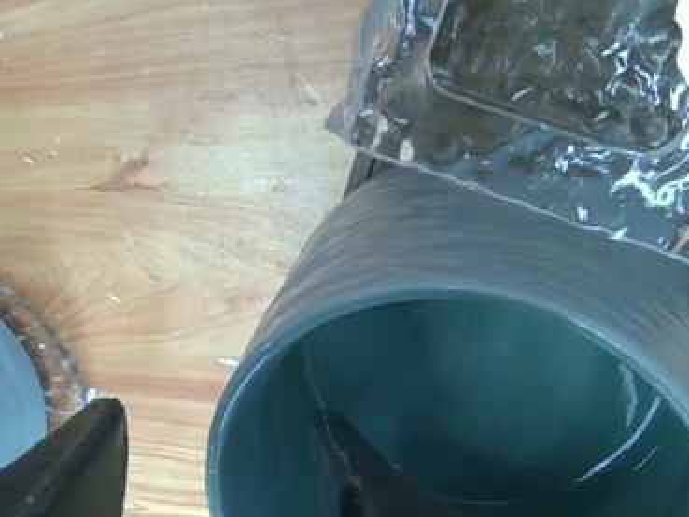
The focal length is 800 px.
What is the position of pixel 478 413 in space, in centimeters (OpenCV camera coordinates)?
(3.5, 4.1, 21.3)

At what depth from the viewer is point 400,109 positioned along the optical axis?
120 mm

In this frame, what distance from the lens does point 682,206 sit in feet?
0.390

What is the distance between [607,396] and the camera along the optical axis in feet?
0.689

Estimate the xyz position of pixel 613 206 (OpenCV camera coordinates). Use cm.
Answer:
(3.8, -0.7, 12.0)

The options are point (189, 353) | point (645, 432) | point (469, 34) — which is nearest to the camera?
point (469, 34)

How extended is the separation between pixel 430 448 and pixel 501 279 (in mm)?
97

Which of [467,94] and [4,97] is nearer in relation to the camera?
[467,94]

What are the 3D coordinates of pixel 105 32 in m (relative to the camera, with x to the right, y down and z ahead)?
(-0.072, -0.068, 0.240)

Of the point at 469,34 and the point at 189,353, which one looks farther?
the point at 189,353

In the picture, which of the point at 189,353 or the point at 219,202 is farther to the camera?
the point at 189,353

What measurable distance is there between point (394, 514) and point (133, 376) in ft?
0.682

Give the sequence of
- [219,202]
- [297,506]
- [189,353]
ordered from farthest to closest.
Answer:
1. [189,353]
2. [219,202]
3. [297,506]

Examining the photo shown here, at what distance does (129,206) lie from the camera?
10.15 inches

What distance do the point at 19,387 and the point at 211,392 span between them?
2.73 inches

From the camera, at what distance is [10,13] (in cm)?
24.5

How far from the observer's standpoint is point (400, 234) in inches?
5.66

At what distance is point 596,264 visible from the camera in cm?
14.0

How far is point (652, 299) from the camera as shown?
0.141 meters

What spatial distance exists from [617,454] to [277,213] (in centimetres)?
11.7

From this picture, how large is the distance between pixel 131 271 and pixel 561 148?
0.180m

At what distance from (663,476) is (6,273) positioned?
0.719 feet

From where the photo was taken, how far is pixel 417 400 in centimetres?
21.1
